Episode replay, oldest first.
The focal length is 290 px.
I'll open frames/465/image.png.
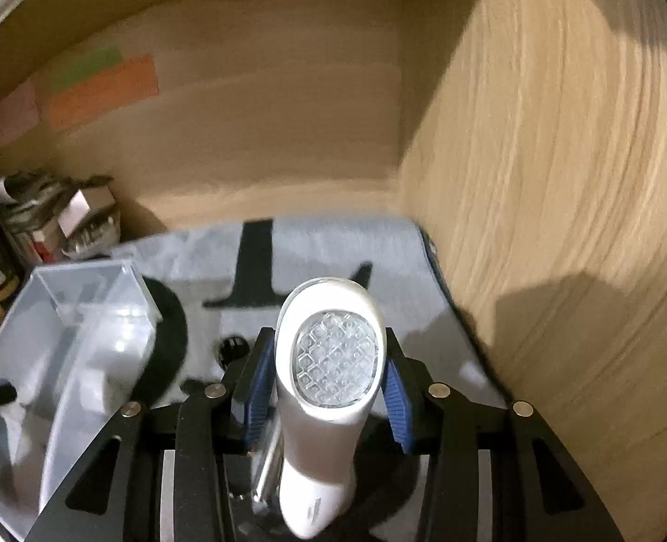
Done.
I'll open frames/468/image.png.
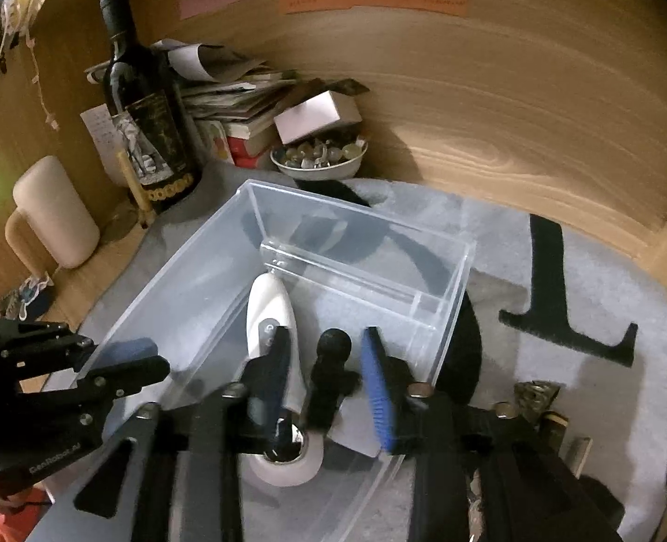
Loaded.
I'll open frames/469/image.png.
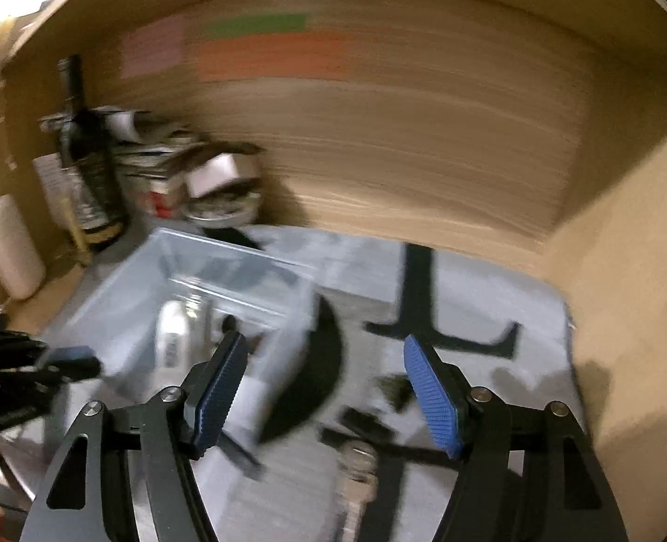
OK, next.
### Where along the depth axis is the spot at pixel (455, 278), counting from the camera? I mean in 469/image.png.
approx. 31.7 centimetres

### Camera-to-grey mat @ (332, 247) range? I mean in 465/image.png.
approx. 32.5 centimetres

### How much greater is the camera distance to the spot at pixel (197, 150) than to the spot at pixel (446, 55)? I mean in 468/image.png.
approx. 6.4 centimetres

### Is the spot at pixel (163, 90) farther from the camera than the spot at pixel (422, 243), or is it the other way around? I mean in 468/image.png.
the spot at pixel (163, 90)

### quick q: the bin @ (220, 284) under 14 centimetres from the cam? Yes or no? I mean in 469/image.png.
no

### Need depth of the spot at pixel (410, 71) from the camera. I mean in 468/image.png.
approx. 24.5 centimetres

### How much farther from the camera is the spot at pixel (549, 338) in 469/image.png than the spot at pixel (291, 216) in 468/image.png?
4.6 centimetres

